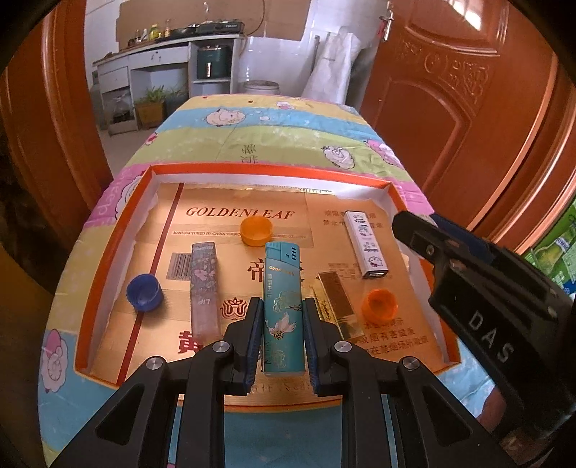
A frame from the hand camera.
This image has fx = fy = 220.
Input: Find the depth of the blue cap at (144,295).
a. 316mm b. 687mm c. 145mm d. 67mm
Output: c
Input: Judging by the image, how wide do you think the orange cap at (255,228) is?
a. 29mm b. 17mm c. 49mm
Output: a
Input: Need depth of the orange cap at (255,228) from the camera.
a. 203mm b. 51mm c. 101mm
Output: a
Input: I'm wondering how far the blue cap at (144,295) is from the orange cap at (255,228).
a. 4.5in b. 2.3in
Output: a
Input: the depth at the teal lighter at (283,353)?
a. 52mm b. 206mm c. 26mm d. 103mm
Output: d
